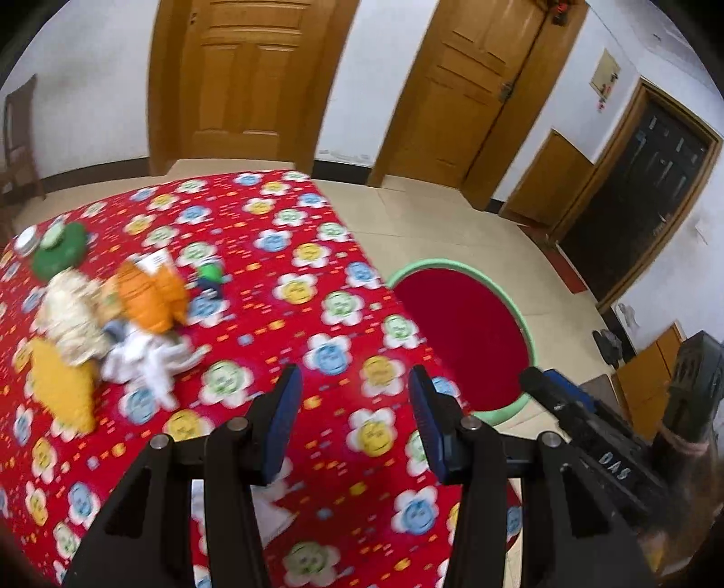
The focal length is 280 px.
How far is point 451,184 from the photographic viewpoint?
201.1cm

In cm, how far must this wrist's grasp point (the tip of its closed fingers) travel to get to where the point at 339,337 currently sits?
10.9

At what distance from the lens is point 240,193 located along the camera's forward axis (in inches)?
13.18

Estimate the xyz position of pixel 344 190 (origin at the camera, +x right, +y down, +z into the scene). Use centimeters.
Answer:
(-8.4, -62.7, 151.8)

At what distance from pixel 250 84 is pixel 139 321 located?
5.256 feet

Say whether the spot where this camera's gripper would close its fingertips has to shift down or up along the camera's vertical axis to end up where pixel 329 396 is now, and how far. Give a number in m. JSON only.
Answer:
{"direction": "down", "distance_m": 0.040}

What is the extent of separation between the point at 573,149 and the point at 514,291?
4.574 feet

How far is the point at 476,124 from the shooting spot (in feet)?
5.217

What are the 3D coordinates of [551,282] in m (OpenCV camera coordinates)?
(1.366, -0.115, 1.631)

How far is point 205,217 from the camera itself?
28.8cm

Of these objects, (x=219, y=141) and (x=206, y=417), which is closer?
(x=206, y=417)

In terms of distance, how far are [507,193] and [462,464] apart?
7.522 ft

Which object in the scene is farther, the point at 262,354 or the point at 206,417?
the point at 262,354

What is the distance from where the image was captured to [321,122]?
123.4cm

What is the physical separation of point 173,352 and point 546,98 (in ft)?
7.064

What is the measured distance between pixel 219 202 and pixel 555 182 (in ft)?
8.073

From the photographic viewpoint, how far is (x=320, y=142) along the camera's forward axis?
1.332m

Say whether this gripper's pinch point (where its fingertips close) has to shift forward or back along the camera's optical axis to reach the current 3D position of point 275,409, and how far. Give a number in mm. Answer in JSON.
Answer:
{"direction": "back", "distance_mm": 47}

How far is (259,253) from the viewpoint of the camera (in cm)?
27.6

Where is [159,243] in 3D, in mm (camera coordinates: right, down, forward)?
(-219, -61, 244)

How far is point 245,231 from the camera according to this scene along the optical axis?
29.0cm

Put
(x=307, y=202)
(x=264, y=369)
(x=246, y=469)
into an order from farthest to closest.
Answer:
(x=307, y=202), (x=264, y=369), (x=246, y=469)

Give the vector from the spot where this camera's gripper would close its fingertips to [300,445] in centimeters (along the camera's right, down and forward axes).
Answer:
(-4.1, 6.8, 4.2)

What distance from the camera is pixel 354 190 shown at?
5.095ft

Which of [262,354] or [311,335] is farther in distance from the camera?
[311,335]

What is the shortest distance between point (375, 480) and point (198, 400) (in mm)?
140

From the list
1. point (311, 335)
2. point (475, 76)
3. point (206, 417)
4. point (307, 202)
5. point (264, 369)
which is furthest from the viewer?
point (475, 76)
